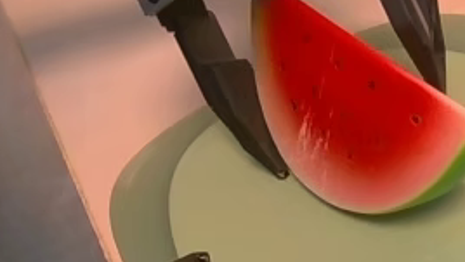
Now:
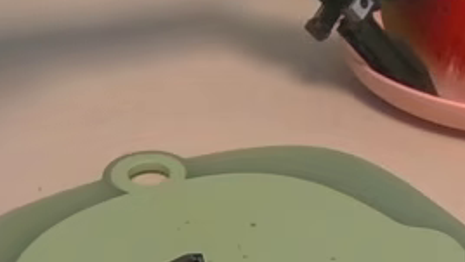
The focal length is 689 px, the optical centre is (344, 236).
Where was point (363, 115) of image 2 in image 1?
out of view
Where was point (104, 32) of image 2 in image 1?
out of view
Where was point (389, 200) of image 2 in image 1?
out of view
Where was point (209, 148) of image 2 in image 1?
hidden
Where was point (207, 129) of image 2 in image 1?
hidden
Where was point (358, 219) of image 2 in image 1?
out of view
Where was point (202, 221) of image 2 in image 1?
hidden
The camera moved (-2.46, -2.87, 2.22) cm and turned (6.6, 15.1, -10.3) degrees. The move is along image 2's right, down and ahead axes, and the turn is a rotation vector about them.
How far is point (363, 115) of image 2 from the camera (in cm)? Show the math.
Same point in image 1: out of view, so can't triangulate
Depth by eye: about 40.9 cm
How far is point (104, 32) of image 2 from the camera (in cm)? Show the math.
Same point in image 1: out of view, so can't triangulate
Depth by eye: about 46.4 cm
